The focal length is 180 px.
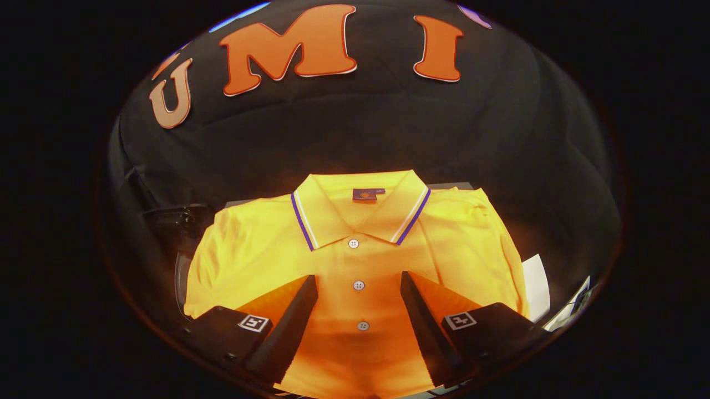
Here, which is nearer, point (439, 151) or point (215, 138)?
point (215, 138)

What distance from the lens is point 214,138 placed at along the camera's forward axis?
15.55 inches

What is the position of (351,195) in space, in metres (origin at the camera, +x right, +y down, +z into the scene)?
(-0.011, -0.016, 0.234)

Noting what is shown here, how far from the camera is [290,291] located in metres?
0.114

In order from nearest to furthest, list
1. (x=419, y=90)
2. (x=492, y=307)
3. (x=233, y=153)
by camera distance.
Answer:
(x=492, y=307), (x=419, y=90), (x=233, y=153)

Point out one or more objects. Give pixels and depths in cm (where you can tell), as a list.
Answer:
- pale worktop (534, 288)
- small dark label (369, 193): 23.0 cm
- single yellow polo shirt (355, 260): 16.6 cm

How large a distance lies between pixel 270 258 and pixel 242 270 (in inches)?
1.61

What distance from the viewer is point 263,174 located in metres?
0.545

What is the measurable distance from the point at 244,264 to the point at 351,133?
1.497 feet

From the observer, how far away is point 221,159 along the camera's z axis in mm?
462

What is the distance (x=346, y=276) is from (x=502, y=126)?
29.84 inches

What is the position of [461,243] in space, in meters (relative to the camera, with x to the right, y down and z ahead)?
(0.105, 0.044, 0.165)

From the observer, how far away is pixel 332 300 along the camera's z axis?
0.455 feet

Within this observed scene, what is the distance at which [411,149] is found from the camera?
543 mm

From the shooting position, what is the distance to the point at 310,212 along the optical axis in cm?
21.1

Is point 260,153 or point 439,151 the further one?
point 439,151

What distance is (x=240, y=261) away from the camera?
0.550ft

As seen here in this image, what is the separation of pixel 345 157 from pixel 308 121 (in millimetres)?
174
